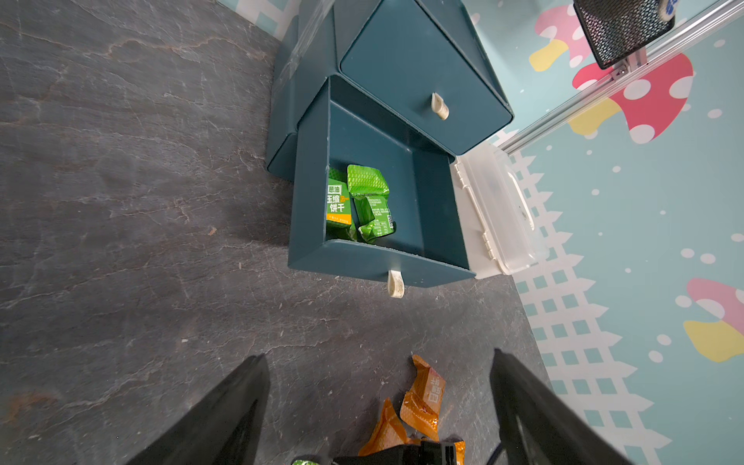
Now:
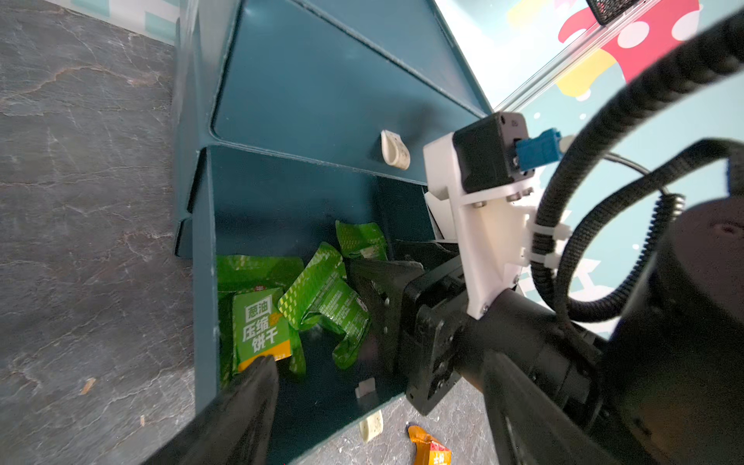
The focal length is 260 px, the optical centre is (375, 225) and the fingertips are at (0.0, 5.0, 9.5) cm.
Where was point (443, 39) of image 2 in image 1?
[478, 53]
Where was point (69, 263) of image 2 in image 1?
[208, 155]
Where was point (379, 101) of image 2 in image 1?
[436, 70]
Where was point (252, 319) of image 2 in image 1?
[331, 193]
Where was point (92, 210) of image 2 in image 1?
[222, 128]
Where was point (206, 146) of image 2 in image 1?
[331, 75]
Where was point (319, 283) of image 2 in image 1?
[370, 189]
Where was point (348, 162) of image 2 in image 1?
[404, 114]
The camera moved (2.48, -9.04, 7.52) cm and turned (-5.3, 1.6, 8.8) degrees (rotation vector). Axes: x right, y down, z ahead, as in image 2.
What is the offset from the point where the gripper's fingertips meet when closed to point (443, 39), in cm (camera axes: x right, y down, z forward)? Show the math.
Match in image 1: (478, 53)
Lens distortion: small, but non-square pixels can throw off triangulation
Estimated depth ~ 21.2 cm
Right of the camera ~ 5.6 cm
Down from the camera ~ -14.3 cm
Offset = (right, down, depth) - fingertips = (5.6, -14.3, 21.2) - (0.0, 5.0, 9.5) = (5.6, -19.3, 11.7) cm
If I closed now, would that point be between the fingertips? no
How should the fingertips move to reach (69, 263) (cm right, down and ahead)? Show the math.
Match in image 1: (208, 155)
Lens distortion: small
Without the rotation = (208, 155) rotated by (5.3, -1.6, -8.8) degrees = (182, 155)
Shift in x = 182 - 69 = 113 px
Pixels from centre = 182 - 375 = -193 px
Depth = (focal length * move right - pixels from centre * move ahead) / shift = (260 * 2.48 - (-193) * 7.52) / 113 = (644.8 - (-1451.36)) / 113 = 2096.16 / 113 = 18.6 cm
Right of the camera = (x - centre x) * depth / focal length = (69 - 375) * 18.6 / 260 = -21.9 cm
Down from the camera = (y - centre y) * depth / focal length = (263 - 225) * 18.6 / 260 = 2.7 cm
Offset = (right, down, depth) - fingertips = (-21.9, 2.7, 18.6) - (0.0, 5.0, 9.5) = (-21.9, -2.3, 9.1) cm
If I closed now, would that point be between the fingertips? no
